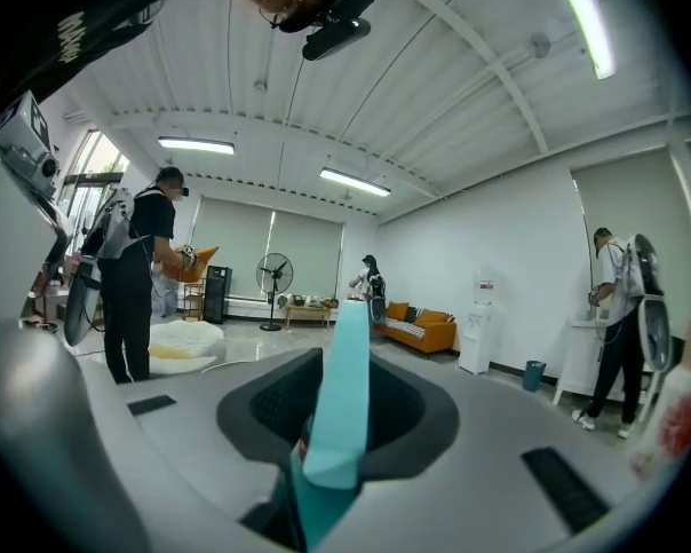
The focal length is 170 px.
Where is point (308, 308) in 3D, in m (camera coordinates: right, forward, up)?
(-0.733, 3.347, -0.637)

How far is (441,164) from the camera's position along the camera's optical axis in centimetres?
208.2

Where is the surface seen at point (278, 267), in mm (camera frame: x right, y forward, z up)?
(-1228, 3039, 162)

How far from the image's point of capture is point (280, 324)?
3370 millimetres

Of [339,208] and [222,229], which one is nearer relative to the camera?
[222,229]

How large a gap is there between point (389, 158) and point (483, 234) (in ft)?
5.767

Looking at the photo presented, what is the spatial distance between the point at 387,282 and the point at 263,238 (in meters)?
3.000

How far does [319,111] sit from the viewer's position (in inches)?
56.93

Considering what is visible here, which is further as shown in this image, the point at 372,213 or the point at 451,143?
the point at 372,213

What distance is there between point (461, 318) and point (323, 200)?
371.1 centimetres

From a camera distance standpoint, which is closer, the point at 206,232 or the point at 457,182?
the point at 457,182

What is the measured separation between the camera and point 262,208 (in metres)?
3.509

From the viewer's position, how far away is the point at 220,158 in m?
2.193

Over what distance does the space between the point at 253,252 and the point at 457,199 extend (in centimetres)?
409.8

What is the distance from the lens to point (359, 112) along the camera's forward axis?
4.722 feet

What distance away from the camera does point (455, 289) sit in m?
2.440

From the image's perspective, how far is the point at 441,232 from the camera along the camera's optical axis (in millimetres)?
2759

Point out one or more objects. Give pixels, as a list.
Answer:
- water dispenser (481, 325)
- person (624, 321)
